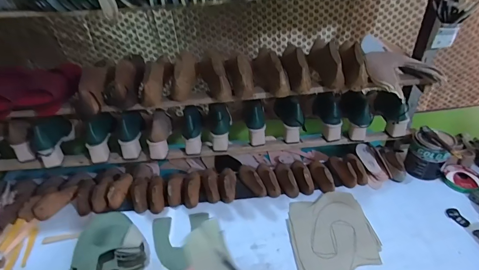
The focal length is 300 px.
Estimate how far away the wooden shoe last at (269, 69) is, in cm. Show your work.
Endpoints: (261, 48), (283, 96)
True size ≈ 14.8 cm
Apparent size = sqrt((283 - 261)^2 + (96 - 48)^2) = 53 px
Distance = focal length * true size / apparent size = 300 * 14.8 / 53 = 83.8 cm
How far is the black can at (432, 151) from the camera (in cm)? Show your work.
Endpoints: (436, 129), (421, 179)
True size ≈ 15.9 cm
Apparent size = sqrt((436 - 421)^2 + (179 - 129)^2) = 52 px
Distance = focal length * true size / apparent size = 300 * 15.9 / 52 = 91.7 cm
